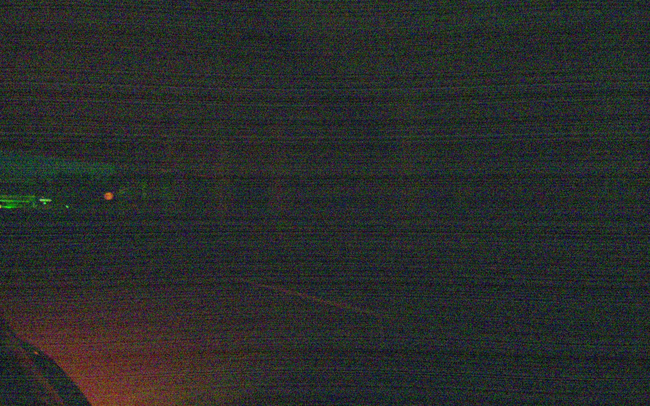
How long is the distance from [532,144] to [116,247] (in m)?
24.1

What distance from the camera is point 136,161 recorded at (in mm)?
25779

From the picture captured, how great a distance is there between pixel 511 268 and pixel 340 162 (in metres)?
22.8

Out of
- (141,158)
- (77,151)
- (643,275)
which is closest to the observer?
(643,275)

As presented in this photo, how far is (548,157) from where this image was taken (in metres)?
28.3

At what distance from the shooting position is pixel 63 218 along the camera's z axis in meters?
40.2

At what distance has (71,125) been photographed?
15.5m

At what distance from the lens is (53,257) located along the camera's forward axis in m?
10.3

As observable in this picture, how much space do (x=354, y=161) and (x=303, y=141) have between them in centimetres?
919

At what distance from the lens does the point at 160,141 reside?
19.2 metres

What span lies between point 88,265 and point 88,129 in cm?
1017

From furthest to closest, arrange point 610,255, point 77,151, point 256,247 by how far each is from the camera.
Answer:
point 77,151 → point 256,247 → point 610,255

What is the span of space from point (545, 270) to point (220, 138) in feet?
51.6

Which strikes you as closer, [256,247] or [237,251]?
[237,251]

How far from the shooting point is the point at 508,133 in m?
18.7

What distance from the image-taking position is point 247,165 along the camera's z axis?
28.9 m

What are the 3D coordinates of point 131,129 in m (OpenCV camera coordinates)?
(-9.30, -3.45, 16.64)

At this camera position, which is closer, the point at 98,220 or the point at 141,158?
the point at 141,158

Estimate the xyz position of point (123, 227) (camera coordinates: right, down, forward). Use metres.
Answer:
(-14.39, 1.82, 24.72)

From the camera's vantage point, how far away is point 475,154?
25.2 meters

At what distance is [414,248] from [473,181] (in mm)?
26166

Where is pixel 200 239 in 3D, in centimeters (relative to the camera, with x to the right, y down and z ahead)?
(-530, 164, 1505)

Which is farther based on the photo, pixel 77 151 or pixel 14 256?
pixel 77 151
